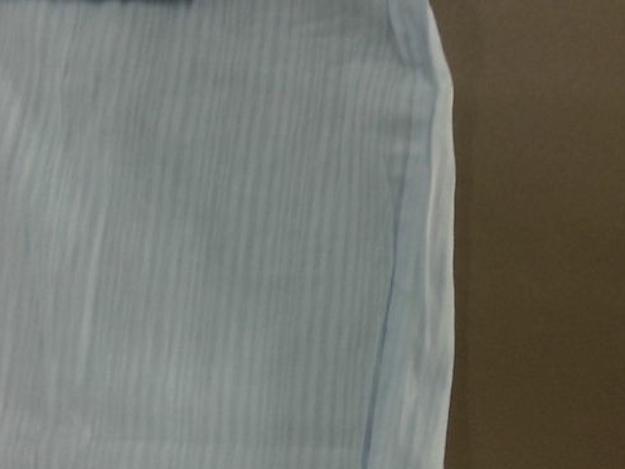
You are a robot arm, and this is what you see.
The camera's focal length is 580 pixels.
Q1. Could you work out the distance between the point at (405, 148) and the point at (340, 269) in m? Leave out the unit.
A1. 0.054

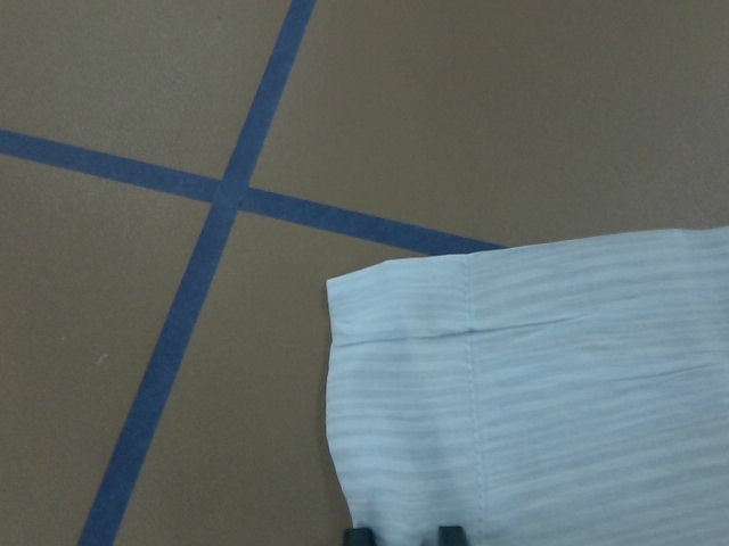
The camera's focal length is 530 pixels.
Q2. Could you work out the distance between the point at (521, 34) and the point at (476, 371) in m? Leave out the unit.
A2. 0.145

